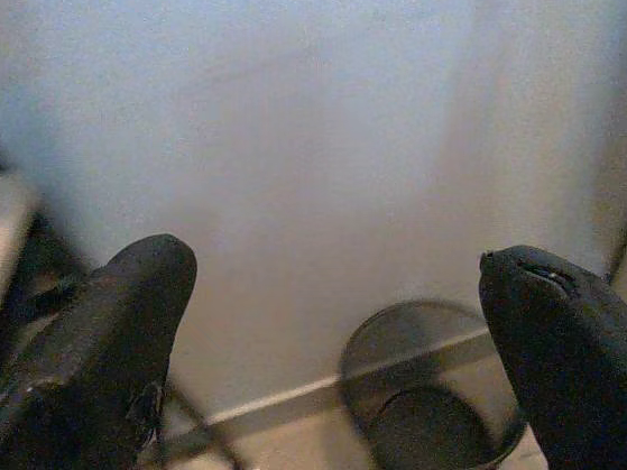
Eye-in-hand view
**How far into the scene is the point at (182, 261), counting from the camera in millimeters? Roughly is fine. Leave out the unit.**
92

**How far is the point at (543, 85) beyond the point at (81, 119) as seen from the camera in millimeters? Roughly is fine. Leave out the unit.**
113

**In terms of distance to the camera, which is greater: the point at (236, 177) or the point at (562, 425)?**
point at (236, 177)

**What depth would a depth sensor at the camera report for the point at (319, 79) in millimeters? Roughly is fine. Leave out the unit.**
454

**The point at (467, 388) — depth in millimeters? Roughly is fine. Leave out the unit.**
856

